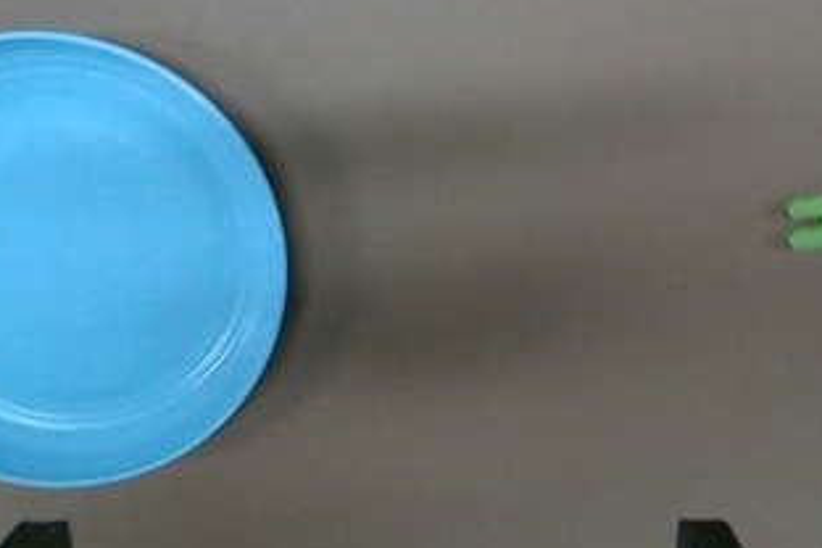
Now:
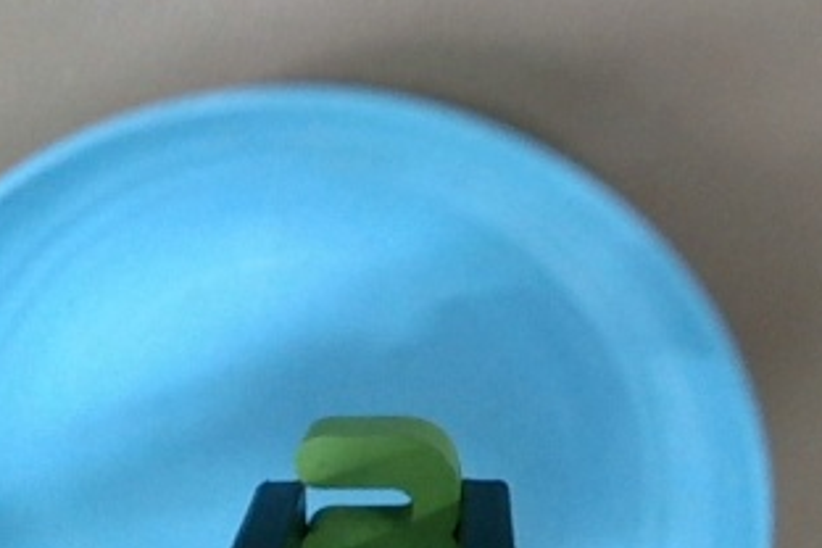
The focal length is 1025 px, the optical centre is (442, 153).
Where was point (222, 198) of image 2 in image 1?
[55, 88]
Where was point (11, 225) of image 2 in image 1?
out of view
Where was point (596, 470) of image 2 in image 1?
[209, 276]
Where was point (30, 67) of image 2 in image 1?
out of view
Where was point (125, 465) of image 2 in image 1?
out of view
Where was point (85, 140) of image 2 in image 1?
out of view
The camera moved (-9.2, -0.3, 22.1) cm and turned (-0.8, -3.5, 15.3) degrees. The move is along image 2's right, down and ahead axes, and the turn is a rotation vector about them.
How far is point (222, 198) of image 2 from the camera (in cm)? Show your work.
Match in image 1: (55, 88)
Lens distortion: small
Without the rotation = (55, 88) rotated by (0.8, 3.5, -15.3) degrees = (119, 169)
Disparity in x = 119 - 222 = -103 px
Pixels from centre = 119 - 442 = -323 px
Depth = (focal length × move right - pixels from centre × move ahead) / disparity = (1025 × (-9.2) - (-323) × 22.1) / (-103) = (-9430 - (-7138.3)) / (-103) = -2291.7 / (-103) = 22.2 cm
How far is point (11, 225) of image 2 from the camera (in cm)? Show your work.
Match in image 1: out of view, so can't triangulate
Estimated depth ≈ 20.5 cm
